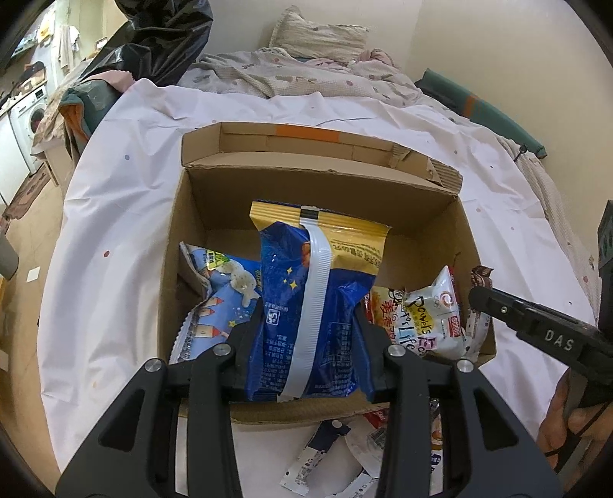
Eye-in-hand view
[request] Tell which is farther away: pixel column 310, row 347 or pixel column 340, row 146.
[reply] pixel column 340, row 146
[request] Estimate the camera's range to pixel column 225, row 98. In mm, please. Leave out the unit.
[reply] 546
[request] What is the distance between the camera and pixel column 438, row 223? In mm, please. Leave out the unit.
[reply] 258
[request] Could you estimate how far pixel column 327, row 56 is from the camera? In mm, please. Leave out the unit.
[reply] 1067
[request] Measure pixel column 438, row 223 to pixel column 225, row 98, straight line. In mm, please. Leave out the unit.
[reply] 623
